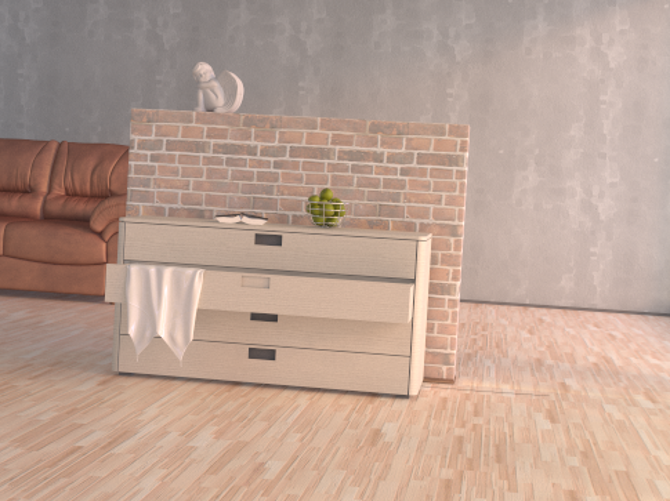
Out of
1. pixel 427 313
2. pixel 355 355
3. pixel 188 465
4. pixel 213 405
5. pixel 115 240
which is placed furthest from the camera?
pixel 115 240

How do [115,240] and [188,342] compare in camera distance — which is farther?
[115,240]

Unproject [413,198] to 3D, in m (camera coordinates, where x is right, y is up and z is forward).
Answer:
(0.32, 0.21, 4.99)

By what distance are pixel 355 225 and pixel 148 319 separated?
40.0 inches

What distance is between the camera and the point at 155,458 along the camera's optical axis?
3407 mm

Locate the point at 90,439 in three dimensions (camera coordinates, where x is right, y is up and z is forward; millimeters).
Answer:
(-718, -555, 3600)

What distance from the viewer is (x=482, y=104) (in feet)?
28.0

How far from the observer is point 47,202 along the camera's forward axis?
25.6 feet

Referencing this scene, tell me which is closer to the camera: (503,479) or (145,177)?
(503,479)

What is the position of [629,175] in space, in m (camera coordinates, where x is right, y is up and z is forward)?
(2.02, 0.51, 8.44)

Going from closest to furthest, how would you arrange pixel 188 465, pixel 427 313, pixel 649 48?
pixel 188 465 < pixel 427 313 < pixel 649 48

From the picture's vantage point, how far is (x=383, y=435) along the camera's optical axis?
3.91 meters

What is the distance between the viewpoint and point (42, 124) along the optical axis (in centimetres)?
896

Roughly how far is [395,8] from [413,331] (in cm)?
450

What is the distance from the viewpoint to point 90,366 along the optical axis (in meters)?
4.92

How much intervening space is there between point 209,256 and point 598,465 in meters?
1.71

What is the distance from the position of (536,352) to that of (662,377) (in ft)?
2.50

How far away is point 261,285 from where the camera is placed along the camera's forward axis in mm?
4420

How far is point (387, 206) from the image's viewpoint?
5.00 metres

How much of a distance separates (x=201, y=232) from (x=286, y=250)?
0.34m

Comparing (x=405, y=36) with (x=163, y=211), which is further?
(x=405, y=36)

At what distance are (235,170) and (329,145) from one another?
41 cm

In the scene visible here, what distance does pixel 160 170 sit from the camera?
5.12m
